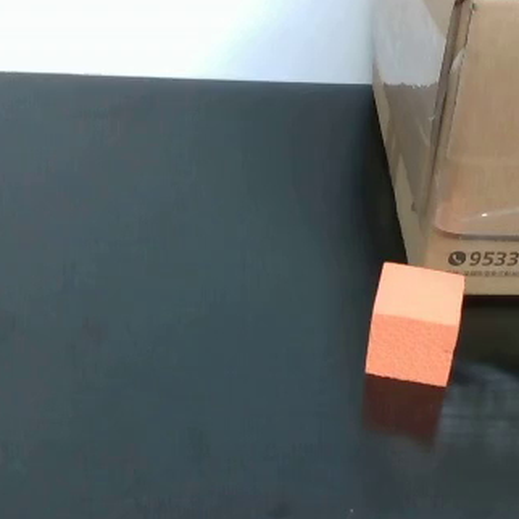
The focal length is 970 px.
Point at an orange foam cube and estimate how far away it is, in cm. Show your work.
Location: (416, 313)
Edges: (405, 381), (425, 270)
Apparent span = √((425 − 405)² + (381 − 270)²) = 113 px
True span ≈ 5.1 cm
Depth = focal length × true span / apparent span = 970 × 5.1 / 113 = 43.8 cm
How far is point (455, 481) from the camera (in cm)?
39.3
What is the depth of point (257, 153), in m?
0.568
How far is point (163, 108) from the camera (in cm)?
59.7
